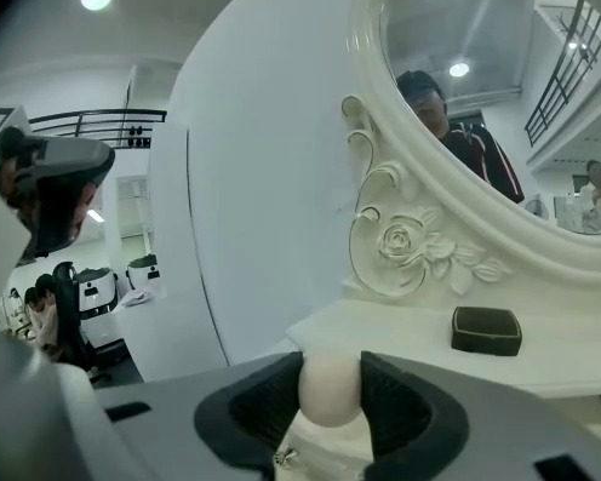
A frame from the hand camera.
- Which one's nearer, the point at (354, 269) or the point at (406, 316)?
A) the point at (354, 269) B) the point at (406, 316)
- B
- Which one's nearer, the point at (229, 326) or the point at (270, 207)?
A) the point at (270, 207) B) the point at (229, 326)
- A
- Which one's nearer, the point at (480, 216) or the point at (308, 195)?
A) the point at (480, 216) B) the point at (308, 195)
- A
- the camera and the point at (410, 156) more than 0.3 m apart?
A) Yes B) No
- B
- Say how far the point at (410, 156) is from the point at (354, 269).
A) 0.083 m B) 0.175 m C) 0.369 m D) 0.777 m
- B
